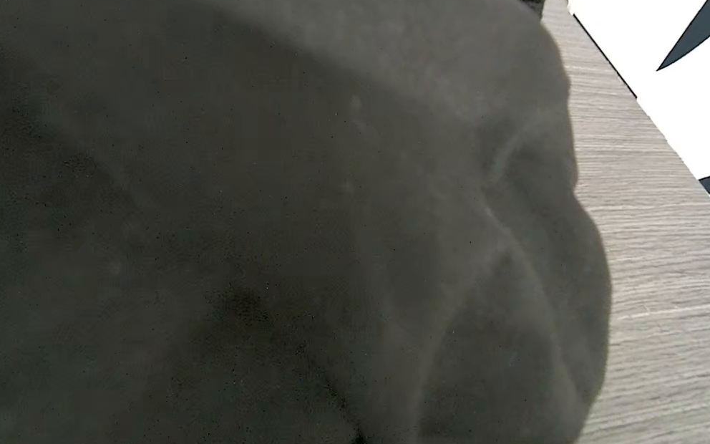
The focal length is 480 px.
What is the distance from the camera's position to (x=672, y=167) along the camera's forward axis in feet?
0.904

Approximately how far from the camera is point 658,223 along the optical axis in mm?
243

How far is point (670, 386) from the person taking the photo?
183 mm

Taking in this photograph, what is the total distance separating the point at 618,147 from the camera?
27.8cm

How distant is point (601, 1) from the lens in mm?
435

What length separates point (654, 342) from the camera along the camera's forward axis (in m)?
0.195

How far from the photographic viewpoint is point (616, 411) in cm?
17.3
